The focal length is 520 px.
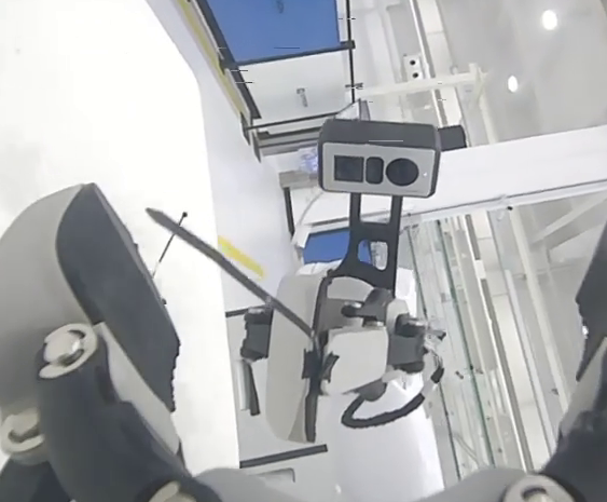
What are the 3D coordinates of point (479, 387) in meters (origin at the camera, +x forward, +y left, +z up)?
(4.935, -1.764, -1.340)

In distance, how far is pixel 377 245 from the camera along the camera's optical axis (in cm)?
32.1

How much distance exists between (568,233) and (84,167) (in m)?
4.507

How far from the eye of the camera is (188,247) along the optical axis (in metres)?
0.637

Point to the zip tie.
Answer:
(220, 260)

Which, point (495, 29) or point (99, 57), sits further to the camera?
point (495, 29)

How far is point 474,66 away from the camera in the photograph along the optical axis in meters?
4.448

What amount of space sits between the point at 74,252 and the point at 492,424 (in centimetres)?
546.4

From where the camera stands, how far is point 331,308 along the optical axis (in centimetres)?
24.4

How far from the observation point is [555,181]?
2746 mm

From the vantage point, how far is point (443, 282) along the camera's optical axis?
500.5 cm

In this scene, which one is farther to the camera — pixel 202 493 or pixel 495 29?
pixel 495 29

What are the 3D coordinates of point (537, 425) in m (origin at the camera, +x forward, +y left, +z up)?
(4.740, -2.259, -1.666)

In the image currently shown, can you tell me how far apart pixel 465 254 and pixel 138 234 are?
481.2 cm

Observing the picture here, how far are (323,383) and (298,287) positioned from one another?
0.152 feet

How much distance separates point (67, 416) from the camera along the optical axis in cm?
8.3

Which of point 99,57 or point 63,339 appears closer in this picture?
point 63,339

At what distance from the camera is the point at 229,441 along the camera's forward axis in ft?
2.264
